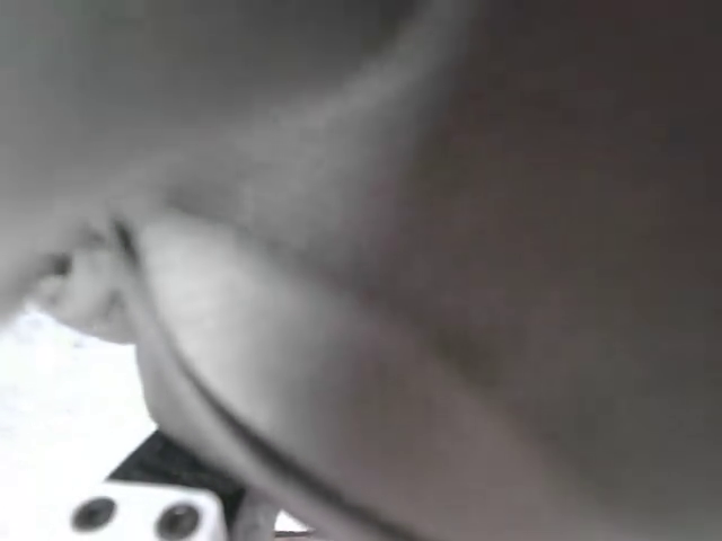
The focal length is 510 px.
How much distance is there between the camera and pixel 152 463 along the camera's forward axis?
9.9 centimetres

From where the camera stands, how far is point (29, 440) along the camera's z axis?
138mm

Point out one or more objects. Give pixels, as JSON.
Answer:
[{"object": "dark shirt", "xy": [507, 225]}]

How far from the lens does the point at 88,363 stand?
11.3 centimetres

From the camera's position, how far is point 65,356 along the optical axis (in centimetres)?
11.1

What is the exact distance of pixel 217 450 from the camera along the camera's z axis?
105 millimetres

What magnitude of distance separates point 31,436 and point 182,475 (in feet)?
0.220

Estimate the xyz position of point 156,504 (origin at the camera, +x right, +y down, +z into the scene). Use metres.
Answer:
(-0.033, 0.040, 0.086)

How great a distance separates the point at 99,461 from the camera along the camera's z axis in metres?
0.152

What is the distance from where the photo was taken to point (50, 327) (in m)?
0.114

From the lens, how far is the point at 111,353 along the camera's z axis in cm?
11.2

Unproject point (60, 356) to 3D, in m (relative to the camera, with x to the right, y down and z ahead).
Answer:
(-0.063, 0.020, 0.110)
